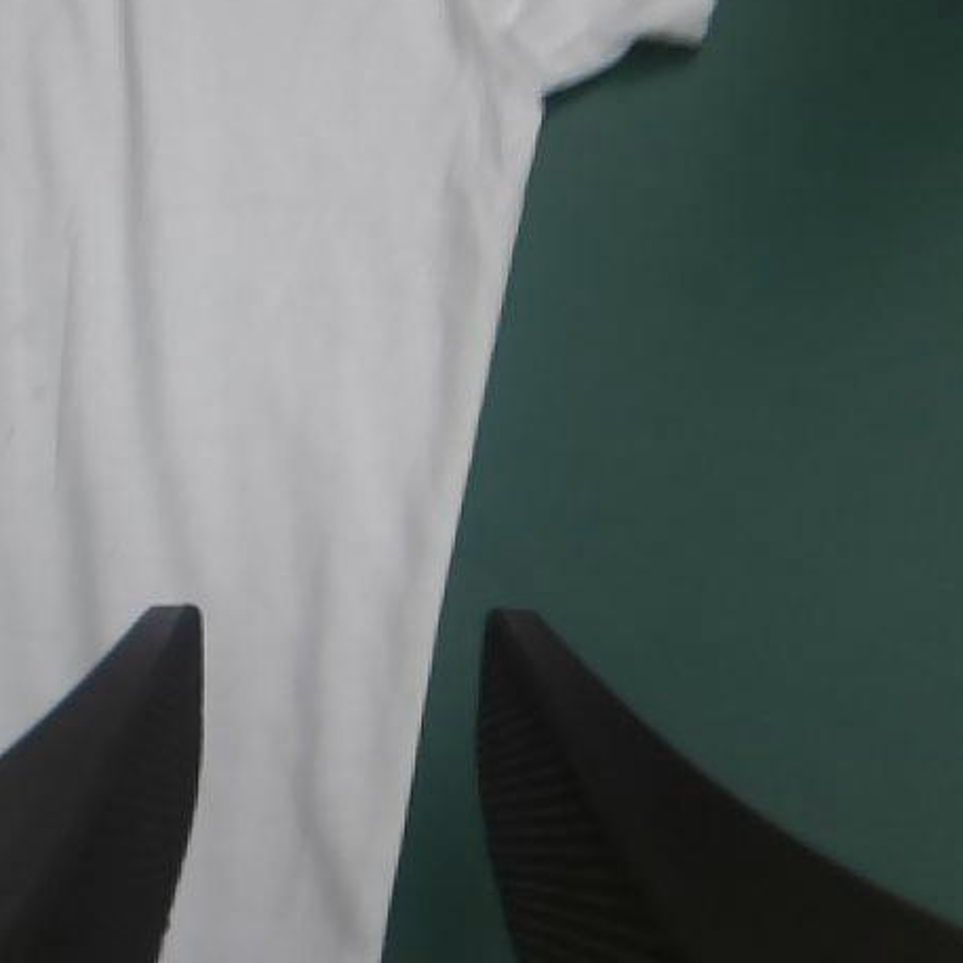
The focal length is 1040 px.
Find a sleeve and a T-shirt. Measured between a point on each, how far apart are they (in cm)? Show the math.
Sleeve: pixel (563, 13), depth ~ 37.1 cm
T-shirt: pixel (81, 272), depth ~ 35.4 cm
Offset across the image ~ 19.2 cm
Depth offset = 37.1 - 35.4 = 1.7 cm
Total distance = sqrt(offset across the image**2 + depth offset**2) = sqrt(19.2**2 + 1.7**2) = 19.3 cm
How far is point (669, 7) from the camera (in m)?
0.363
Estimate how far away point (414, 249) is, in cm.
34.7
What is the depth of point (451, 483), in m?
0.318
